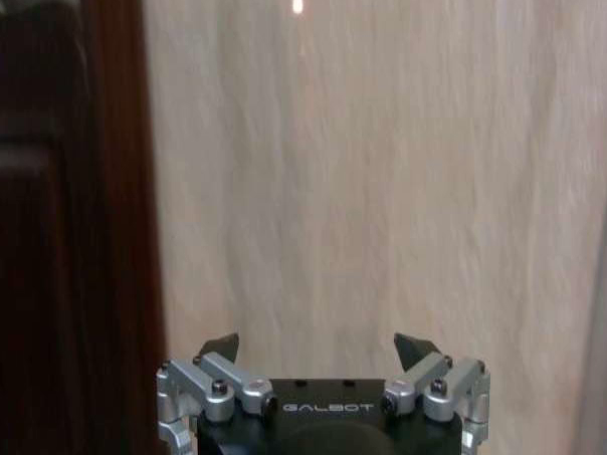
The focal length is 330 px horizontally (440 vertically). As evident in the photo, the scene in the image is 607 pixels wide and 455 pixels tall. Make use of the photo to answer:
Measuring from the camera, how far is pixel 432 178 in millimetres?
336

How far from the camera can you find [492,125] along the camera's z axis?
32.7cm

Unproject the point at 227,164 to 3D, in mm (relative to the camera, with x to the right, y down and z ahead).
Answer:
(-80, -49, 341)

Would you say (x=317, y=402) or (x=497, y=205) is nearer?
(x=317, y=402)

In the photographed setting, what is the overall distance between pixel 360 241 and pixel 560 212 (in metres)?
0.206

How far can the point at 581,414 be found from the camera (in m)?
0.360

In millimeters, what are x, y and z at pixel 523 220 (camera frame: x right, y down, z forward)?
(228, -5, 338)

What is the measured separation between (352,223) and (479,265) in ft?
0.460

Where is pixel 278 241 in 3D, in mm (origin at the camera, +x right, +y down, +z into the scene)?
(-27, 11, 350)

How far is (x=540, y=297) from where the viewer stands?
34.7cm

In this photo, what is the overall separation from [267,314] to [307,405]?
0.233 m

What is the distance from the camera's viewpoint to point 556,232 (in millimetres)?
338

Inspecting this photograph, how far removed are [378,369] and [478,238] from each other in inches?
6.01

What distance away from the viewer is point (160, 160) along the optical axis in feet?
1.117

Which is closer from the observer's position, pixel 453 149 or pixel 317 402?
pixel 317 402

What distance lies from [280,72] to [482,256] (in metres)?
0.254

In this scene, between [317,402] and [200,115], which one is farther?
[200,115]

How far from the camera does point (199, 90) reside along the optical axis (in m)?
0.332

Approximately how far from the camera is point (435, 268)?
1.142 ft

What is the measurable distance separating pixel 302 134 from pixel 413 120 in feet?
0.366

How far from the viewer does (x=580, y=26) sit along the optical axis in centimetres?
31.2
